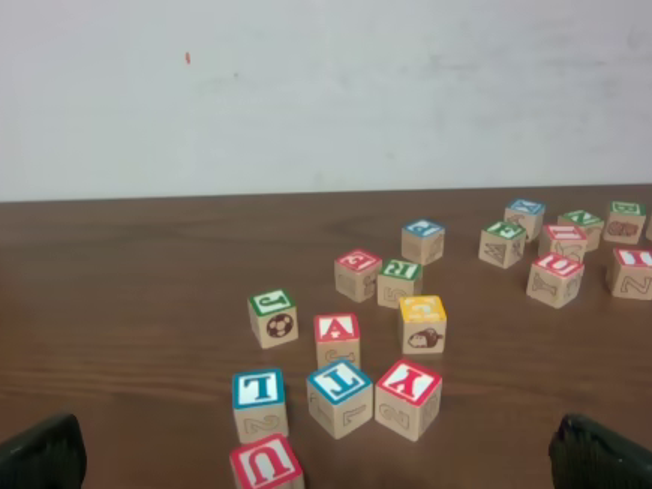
**Question:** After going 0.38 m forward, am I still short of the red-faced cube near (334, 327)?
**Answer:** no

**Question:** Please estimate the fingertips' distance from the block near (408, 390). Answer in a sentence.
**Answer:** The block near (408, 390) is 0.199 m away.

